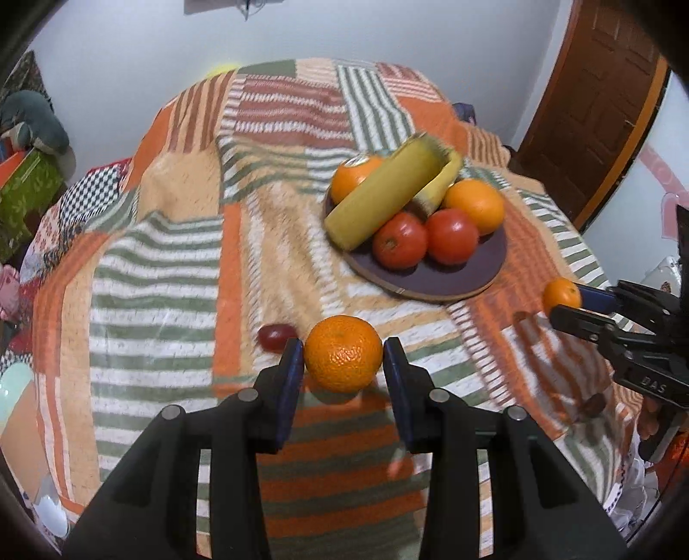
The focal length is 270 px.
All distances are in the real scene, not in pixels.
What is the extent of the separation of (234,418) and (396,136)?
424 mm

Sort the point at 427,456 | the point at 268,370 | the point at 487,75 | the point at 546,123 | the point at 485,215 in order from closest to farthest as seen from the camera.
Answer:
the point at 268,370 < the point at 427,456 < the point at 485,215 < the point at 487,75 < the point at 546,123

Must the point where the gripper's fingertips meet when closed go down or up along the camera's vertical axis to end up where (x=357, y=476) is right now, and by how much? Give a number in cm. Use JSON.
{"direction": "down", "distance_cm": 8.4}

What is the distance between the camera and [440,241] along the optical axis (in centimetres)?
20.7

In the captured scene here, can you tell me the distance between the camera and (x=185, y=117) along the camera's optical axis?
0.956 ft

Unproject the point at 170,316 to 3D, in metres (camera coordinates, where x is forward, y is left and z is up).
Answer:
(0.172, 0.136, -0.029)

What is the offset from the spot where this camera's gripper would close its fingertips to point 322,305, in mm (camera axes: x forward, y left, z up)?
(66, 17, 15)

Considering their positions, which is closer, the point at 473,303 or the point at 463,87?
the point at 473,303

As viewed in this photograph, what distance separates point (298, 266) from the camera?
0.715ft

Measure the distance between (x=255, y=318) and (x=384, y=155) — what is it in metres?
0.30

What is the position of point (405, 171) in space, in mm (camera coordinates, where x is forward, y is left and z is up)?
(176, -43, 77)

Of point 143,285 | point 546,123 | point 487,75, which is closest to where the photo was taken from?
point 143,285

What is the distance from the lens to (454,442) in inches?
2.23

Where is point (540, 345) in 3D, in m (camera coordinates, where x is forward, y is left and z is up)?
(0.182, -0.172, -0.059)

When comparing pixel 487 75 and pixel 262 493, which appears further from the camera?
pixel 487 75

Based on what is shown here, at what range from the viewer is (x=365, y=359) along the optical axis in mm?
111

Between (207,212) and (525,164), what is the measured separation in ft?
7.81

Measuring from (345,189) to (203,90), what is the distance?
1.134 feet

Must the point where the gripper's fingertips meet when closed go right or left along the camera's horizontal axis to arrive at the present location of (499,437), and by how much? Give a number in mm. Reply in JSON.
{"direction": "right", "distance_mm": 48}

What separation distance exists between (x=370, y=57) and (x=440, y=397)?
1.43 m

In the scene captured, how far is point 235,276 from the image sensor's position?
21.3 centimetres

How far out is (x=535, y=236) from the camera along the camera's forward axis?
0.882 feet

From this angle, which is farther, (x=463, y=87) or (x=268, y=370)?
(x=463, y=87)

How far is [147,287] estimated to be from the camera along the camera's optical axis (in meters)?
0.18

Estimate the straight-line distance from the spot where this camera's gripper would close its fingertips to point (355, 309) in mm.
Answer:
67

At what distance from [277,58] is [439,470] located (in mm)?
1327

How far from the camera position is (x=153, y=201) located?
23.3cm
